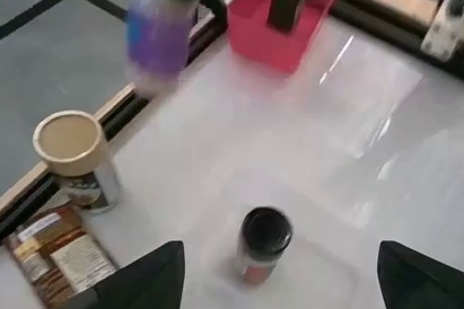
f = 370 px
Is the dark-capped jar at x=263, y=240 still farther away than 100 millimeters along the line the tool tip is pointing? yes
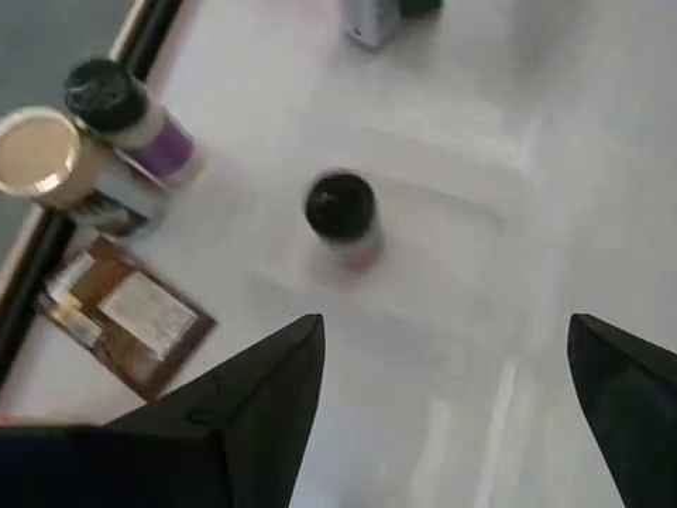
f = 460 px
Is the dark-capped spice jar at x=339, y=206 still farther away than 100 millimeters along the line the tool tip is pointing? yes
